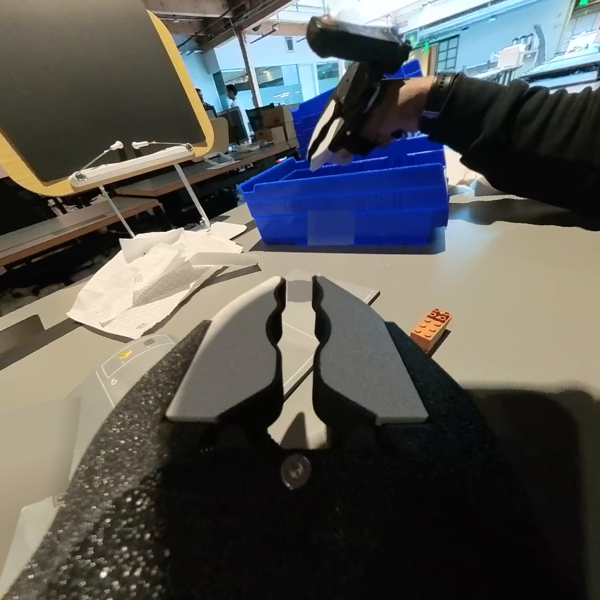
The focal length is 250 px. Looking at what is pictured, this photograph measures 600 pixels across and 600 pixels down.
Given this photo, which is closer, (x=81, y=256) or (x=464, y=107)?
(x=464, y=107)

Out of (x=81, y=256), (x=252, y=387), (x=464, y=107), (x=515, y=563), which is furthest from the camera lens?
(x=81, y=256)

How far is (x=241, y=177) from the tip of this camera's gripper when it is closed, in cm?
205.3

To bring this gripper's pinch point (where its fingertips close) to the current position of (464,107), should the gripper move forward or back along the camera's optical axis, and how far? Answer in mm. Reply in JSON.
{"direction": "forward", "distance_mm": 184}

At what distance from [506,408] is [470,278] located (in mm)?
152

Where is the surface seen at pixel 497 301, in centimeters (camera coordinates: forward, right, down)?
(23.7, 18.6, 0.1)

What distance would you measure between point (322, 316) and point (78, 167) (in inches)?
20.78

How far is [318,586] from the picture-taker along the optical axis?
37 millimetres

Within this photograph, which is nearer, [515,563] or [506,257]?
[515,563]

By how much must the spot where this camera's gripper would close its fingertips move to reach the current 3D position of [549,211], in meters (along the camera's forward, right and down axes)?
(0.212, 0.352, -0.114)

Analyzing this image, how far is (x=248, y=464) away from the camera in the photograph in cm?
5.0

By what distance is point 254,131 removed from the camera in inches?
105.98

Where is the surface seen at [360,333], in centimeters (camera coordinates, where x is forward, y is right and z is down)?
(8.8, 2.1, 1.2)

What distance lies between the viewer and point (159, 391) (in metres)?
0.068

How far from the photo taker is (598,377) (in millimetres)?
167

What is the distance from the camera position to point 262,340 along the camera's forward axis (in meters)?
0.085

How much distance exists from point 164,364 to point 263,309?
1.54 inches

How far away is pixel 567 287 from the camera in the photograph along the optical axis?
0.235 m

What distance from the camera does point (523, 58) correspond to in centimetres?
411.2

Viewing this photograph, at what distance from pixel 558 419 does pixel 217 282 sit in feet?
1.203

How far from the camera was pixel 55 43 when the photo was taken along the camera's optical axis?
0.379 meters

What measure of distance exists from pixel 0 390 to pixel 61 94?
1.417 feet

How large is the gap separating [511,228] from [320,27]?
0.336 metres

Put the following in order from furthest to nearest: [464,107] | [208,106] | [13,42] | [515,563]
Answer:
[208,106] > [13,42] > [464,107] > [515,563]

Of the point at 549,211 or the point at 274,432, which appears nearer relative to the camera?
the point at 274,432

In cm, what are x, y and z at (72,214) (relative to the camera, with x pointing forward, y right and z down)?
(165.5, -149.3, -56.0)

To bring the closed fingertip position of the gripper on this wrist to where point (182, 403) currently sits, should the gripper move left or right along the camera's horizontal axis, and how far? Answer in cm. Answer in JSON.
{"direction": "left", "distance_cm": 3.0}
